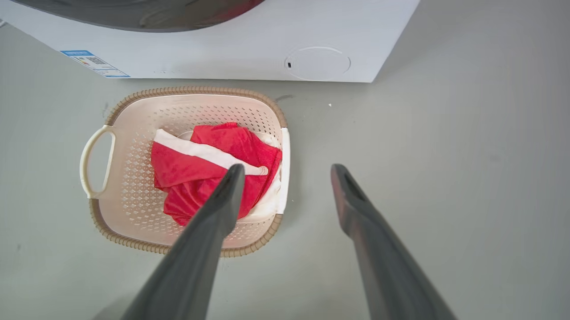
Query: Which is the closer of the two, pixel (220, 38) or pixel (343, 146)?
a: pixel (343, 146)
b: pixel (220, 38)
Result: b
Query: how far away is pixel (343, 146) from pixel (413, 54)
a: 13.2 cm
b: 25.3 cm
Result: b
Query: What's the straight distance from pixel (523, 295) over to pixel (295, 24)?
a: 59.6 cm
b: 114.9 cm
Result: a
